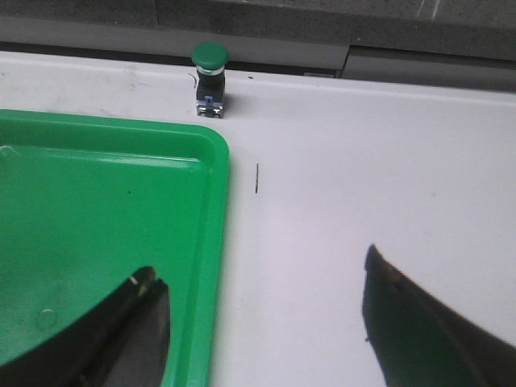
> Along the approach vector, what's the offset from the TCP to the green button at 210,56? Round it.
about 13 inches
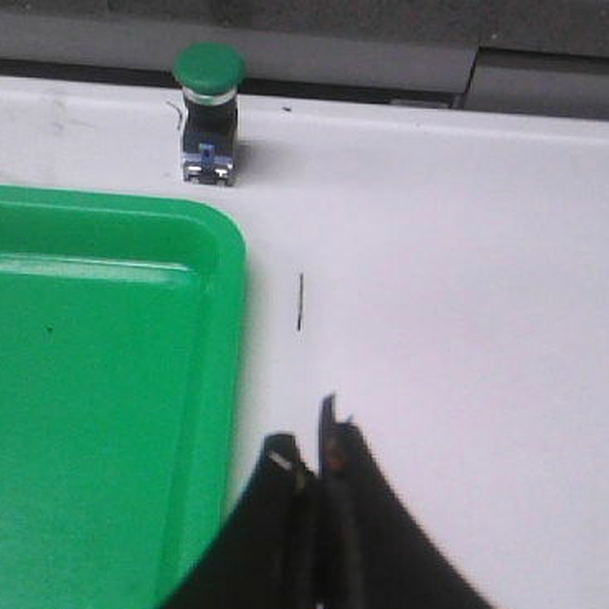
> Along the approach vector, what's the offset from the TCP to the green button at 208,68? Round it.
about 13 inches
